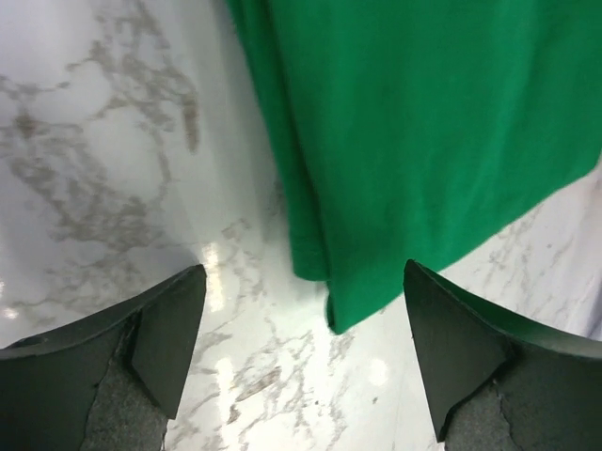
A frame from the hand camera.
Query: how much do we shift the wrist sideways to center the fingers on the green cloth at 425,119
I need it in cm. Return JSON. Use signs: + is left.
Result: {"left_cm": -5.6}
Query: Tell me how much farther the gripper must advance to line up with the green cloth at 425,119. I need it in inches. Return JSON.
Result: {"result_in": 2.5}
